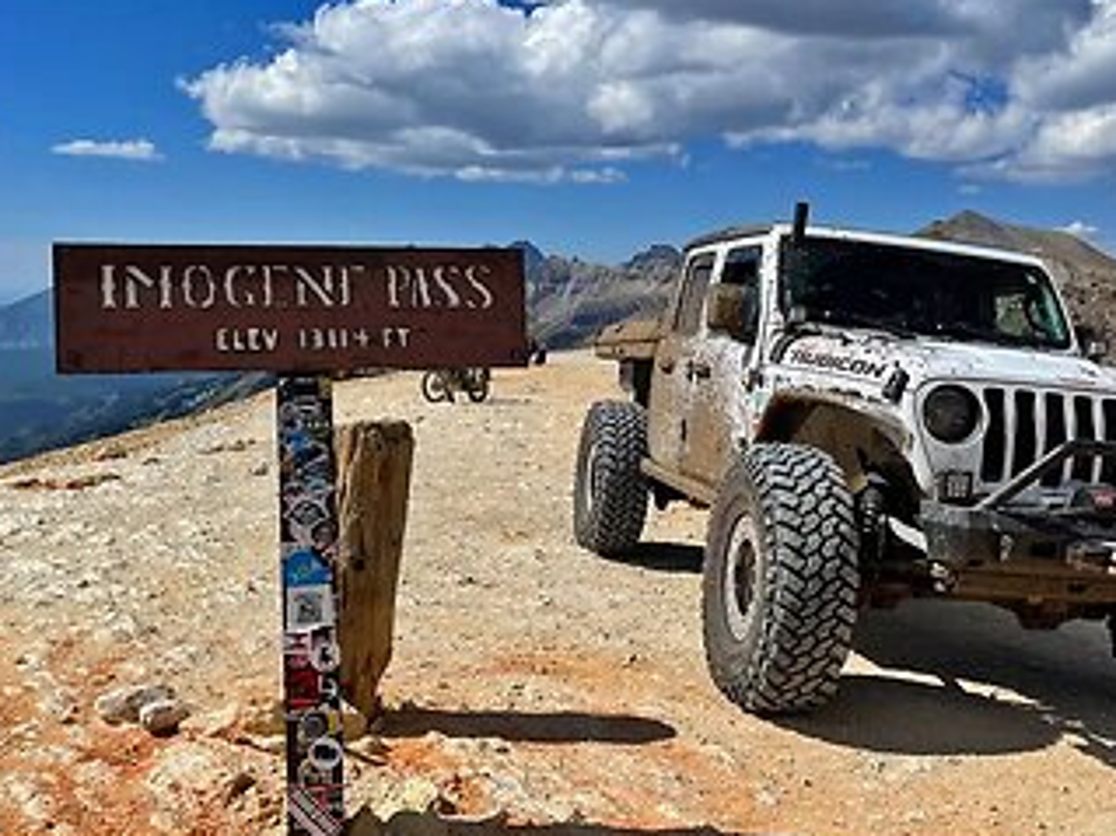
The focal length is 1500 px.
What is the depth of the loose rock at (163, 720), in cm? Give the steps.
Opposite edges: (137, 714), (190, 714)
Actual size ≈ 19.7 cm
Size in the image = 190 − 137 = 53 px
Distance = focal length × actual size / size in the image = 1500 × 19.7 / 53 = 557.5 cm
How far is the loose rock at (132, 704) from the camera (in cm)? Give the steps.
Opposite edges: (95, 711), (175, 695)
Actual size ≈ 30.8 cm
Size in the image = √((175 − 95)² + (711 − 695)²) = 82 px
Distance = focal length × actual size / size in the image = 1500 × 30.8 / 82 = 563.4 cm
